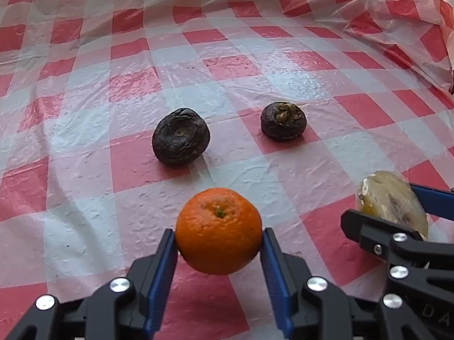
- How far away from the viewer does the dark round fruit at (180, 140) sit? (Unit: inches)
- roughly 6.8 in
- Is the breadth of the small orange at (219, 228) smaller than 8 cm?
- yes
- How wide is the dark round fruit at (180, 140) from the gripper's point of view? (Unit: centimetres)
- roughly 4.0 cm
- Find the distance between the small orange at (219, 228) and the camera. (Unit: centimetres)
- roughly 10.2 cm
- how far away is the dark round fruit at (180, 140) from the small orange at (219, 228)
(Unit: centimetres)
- roughly 8.8 cm
